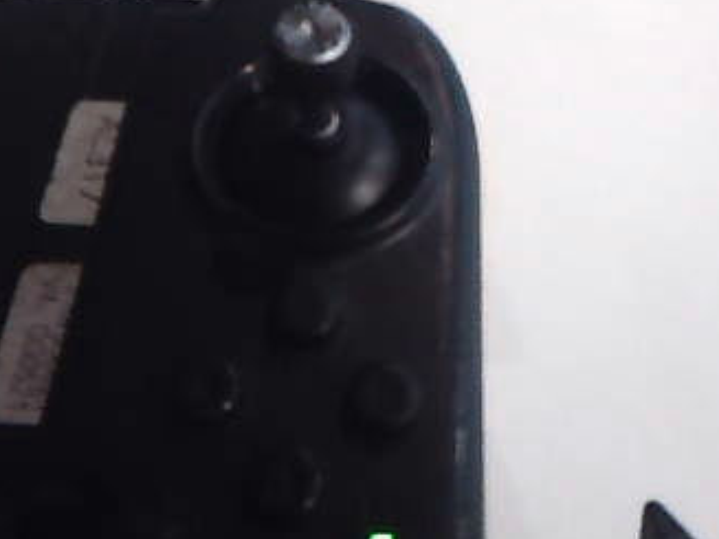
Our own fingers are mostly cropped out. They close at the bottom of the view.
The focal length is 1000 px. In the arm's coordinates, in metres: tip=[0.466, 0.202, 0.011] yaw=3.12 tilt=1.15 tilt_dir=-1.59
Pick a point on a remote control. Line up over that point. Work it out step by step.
Remote control: pixel (97, 276)
Where the gripper would land: (284, 513)
Offset right in the image ≈ -0.023 m
Offset up in the image ≈ 0.025 m
Image right, in the arm's axes = (cos(yaw), sin(yaw)) = (cos(3.12), sin(3.12)) = (-1.000, 0.022)
Image up, in the arm's axes = (-sin(yaw), cos(yaw)) = (-0.022, -1.000)
Move = offset right · image right + offset up · image up = -0.023 · (-1.000, 0.022) + 0.025 · (-0.022, -1.000) = (0.022, -0.026) m
Target = tip + move = (0.466, 0.202) + (0.022, -0.026) = (0.488, 0.176) m
Length of the move = √(0.022² + (-0.026)²) = 0.034 m
Already lined up (within 0.02 m)? 0.034 ≥ 0.02, so no
